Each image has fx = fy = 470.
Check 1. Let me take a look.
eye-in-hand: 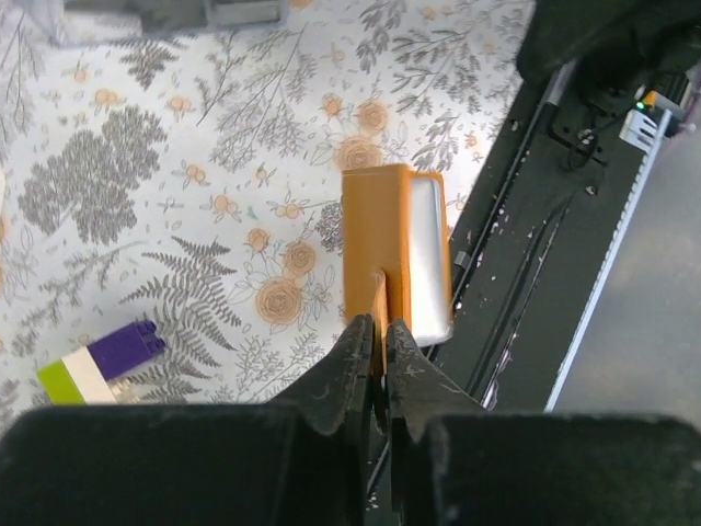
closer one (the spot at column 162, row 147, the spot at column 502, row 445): The spot at column 502, row 445.
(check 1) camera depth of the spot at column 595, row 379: 17.4 inches.
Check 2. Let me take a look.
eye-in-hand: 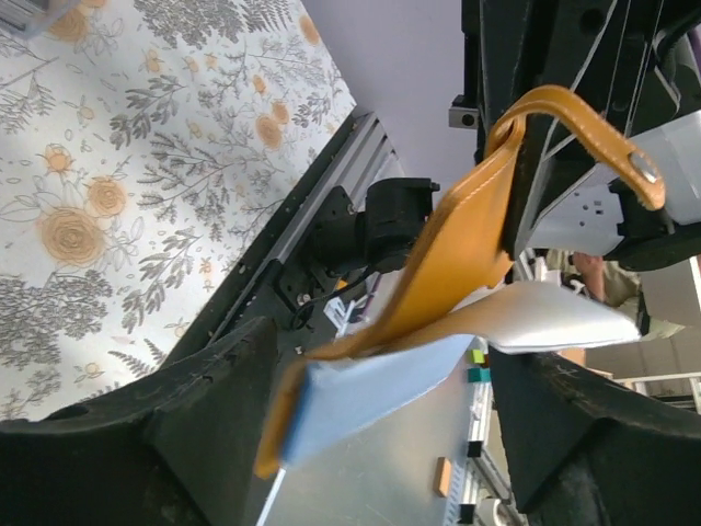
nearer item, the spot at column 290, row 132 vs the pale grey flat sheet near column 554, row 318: The pale grey flat sheet near column 554, row 318.
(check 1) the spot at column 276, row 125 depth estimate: 16.8 inches.
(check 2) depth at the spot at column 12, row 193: 12.3 inches.
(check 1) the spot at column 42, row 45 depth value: 16.2 inches.
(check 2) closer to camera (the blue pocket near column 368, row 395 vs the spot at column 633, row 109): The blue pocket near column 368, row 395.
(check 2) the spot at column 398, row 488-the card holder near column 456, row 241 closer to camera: The card holder near column 456, row 241.
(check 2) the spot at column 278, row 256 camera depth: 19.8 inches.
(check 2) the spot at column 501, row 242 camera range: 5.9 inches.
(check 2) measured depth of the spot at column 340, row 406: 4.7 inches.
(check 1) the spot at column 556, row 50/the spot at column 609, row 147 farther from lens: The spot at column 609, row 147.
